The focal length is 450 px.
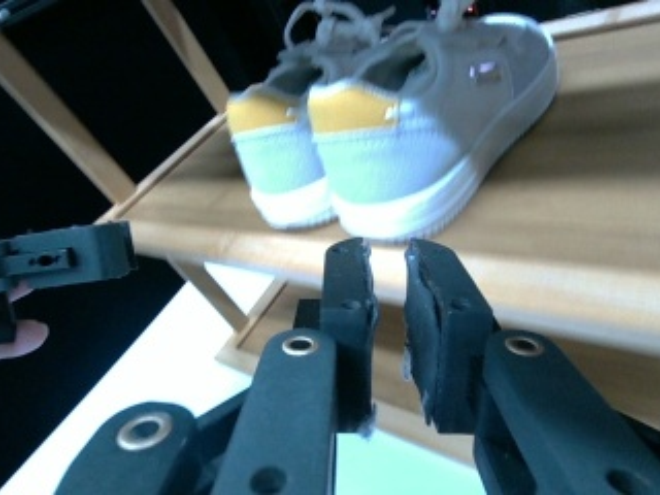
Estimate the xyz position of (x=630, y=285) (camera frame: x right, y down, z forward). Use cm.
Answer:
(9.2, 1.2, 13.4)

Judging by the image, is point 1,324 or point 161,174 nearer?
point 1,324

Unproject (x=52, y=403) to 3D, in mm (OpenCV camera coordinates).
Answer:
(-711, 400, 1169)

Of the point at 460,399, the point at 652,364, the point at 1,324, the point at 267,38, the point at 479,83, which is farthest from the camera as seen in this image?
the point at 267,38

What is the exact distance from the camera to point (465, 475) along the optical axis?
0.951ft

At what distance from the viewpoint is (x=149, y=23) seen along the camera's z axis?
121.8 cm

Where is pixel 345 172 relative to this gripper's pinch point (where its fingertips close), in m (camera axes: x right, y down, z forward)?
(-0.006, -0.037, 0.070)

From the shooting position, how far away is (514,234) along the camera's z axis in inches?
6.72

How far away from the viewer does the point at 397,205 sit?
18.2 centimetres

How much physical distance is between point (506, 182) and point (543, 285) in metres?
0.064

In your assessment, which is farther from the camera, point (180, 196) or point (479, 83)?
point (180, 196)

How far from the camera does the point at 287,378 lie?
0.208 ft

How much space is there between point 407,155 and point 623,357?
0.770 feet

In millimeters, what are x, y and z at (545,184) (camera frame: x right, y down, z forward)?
(90, -26, 183)

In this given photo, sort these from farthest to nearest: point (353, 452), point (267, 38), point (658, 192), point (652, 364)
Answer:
point (267, 38) → point (353, 452) → point (652, 364) → point (658, 192)

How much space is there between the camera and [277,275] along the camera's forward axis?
0.705 feet

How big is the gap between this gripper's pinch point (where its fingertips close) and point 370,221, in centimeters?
7.7

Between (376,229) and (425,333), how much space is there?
0.346 feet

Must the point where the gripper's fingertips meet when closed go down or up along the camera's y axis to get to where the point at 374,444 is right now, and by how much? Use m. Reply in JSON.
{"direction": "down", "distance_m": 0.141}

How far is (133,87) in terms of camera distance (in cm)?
121.2

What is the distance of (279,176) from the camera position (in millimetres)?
213

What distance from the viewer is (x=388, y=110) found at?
0.533 feet

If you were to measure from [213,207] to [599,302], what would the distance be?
9.15 inches

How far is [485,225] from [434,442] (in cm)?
19.5

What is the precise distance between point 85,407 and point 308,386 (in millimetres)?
560

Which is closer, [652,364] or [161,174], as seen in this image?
[652,364]

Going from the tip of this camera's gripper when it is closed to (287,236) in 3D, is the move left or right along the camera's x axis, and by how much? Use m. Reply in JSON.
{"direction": "left", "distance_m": 0.034}
